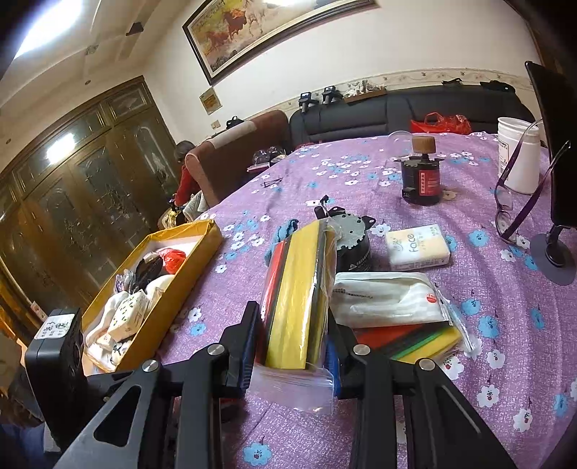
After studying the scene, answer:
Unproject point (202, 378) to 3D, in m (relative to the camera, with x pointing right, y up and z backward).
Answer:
(-0.027, -0.043, -0.061)

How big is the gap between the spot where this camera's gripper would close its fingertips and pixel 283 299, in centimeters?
2.6

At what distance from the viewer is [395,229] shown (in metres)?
0.250

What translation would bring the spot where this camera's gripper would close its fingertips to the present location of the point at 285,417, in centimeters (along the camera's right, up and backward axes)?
(0.0, -9.4, -0.7)

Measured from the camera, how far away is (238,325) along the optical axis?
9.7 centimetres

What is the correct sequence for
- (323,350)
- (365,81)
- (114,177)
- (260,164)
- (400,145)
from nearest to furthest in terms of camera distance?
(323,350)
(400,145)
(365,81)
(260,164)
(114,177)

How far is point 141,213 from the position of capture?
2710 millimetres

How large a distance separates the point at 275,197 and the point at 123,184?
10.112 ft

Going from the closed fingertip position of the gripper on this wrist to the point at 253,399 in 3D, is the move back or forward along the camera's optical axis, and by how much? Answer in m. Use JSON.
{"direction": "forward", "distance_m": 0.028}

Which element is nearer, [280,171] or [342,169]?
[342,169]

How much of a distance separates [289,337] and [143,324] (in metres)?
0.224

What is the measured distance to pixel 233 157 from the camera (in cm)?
147.1

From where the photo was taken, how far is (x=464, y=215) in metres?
0.213

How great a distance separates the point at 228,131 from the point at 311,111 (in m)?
0.652

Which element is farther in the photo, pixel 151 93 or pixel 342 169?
pixel 151 93

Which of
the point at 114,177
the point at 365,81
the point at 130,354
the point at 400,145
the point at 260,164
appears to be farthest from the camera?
the point at 114,177

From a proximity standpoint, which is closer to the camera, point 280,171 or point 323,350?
point 323,350

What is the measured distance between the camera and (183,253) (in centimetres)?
36.1

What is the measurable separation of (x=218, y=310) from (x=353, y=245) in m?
0.180

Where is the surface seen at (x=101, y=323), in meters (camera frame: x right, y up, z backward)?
(-0.300, -0.122, -0.255)

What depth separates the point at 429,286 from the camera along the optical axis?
0.139m

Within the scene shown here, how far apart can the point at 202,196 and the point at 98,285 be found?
225.3cm

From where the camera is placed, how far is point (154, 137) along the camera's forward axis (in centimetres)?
262.7

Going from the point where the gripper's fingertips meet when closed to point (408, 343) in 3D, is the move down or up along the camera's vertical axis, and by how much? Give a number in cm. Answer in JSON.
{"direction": "down", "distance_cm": 3.2}

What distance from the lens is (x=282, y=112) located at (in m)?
1.774

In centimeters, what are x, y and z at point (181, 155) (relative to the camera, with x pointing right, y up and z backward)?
(-95.9, 87.3, -177.3)

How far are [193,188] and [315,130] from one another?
1.094 meters
